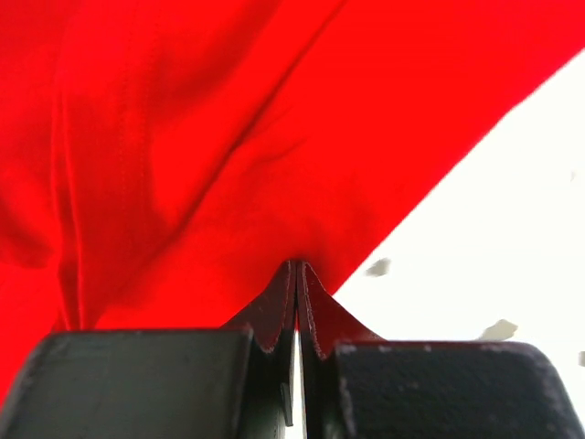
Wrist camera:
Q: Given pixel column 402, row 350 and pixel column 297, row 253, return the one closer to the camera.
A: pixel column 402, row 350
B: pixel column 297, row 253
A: A: pixel column 402, row 350
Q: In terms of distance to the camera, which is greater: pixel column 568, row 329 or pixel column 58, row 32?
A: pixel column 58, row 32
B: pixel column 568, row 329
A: B: pixel column 568, row 329
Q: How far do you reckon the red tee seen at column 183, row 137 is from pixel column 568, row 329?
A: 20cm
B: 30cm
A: A: 20cm
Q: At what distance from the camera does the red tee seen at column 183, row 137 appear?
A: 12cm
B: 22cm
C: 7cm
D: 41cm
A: A: 12cm
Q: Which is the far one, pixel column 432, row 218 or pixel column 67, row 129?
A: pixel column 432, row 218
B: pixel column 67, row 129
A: A: pixel column 432, row 218
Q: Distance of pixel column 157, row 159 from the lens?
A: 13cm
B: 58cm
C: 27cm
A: A: 13cm
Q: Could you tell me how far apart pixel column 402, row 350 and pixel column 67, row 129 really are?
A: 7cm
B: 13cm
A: B: 13cm
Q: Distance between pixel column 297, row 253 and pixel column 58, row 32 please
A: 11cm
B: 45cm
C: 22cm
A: A: 11cm
